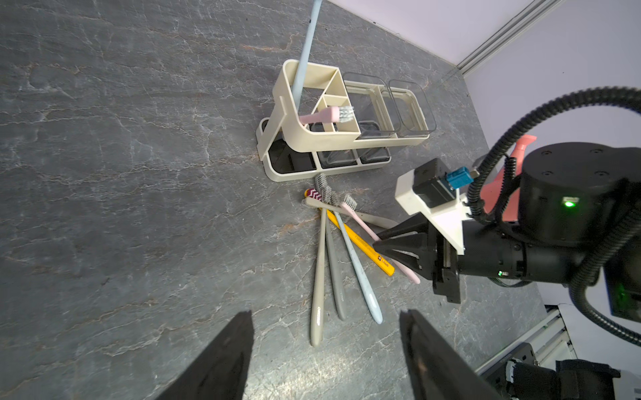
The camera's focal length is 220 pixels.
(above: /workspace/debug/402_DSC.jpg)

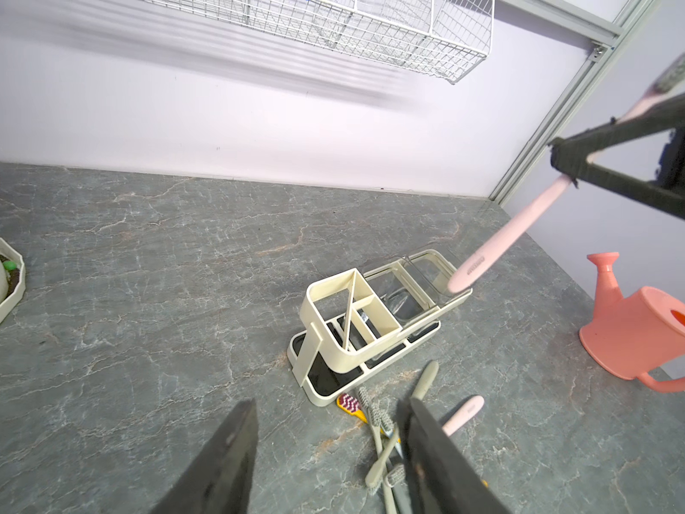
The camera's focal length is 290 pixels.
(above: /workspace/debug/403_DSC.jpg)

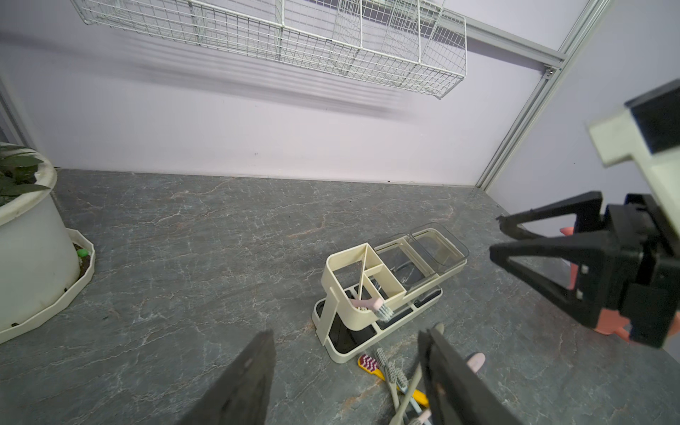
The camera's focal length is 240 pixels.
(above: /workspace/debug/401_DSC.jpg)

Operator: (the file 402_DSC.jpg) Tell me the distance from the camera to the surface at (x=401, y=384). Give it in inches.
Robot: 11.9
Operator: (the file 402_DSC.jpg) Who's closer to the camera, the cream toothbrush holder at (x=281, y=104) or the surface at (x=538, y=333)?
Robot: cream toothbrush holder at (x=281, y=104)
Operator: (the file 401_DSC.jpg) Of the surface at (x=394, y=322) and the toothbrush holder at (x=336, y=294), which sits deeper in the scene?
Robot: surface at (x=394, y=322)
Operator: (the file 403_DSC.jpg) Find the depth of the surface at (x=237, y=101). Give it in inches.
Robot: 19.8
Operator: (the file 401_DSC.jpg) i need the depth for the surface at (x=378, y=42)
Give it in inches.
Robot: 20.3
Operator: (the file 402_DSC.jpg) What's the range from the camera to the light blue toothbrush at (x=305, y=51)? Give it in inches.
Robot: 8.5
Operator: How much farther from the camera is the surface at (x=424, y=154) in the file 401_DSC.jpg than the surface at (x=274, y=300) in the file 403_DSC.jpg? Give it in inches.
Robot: 13.3
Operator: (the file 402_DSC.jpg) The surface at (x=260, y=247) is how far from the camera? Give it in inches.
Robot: 10.5
